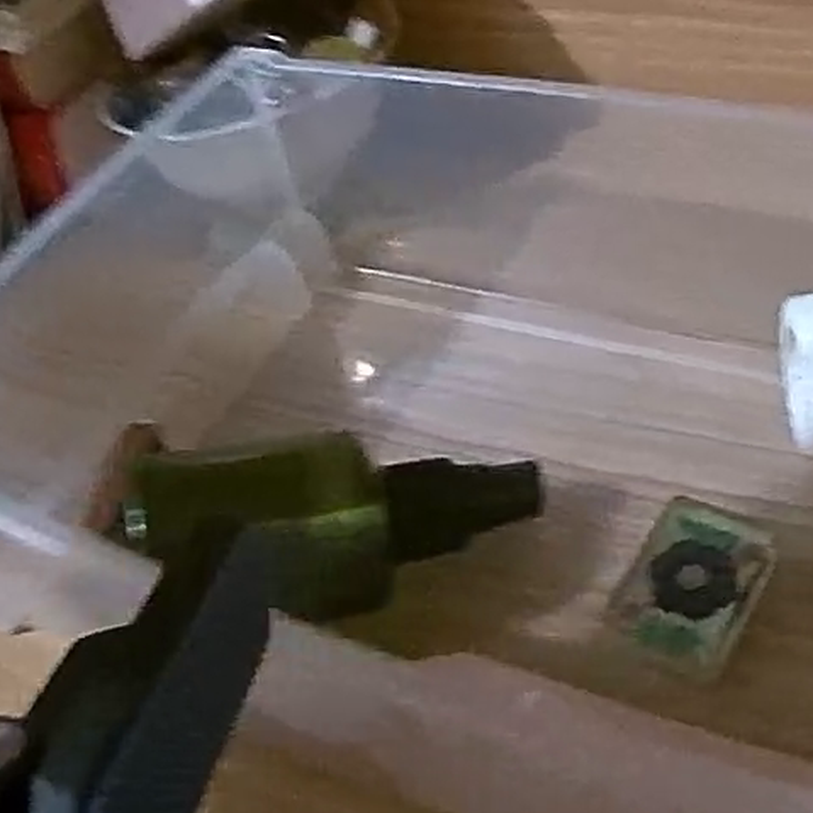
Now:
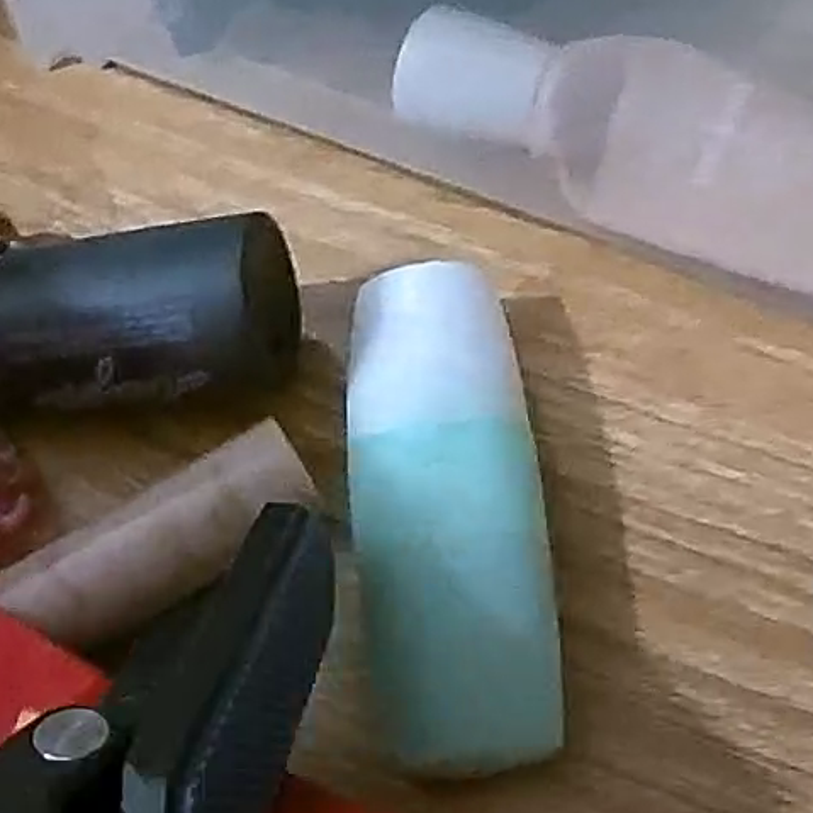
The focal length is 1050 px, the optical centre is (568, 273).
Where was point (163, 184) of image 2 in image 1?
hidden
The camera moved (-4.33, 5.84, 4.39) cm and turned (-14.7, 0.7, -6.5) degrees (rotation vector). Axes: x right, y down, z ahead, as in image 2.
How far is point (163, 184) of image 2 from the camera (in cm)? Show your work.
Same point in image 1: hidden, so can't triangulate
Estimated depth ~ 18.1 cm
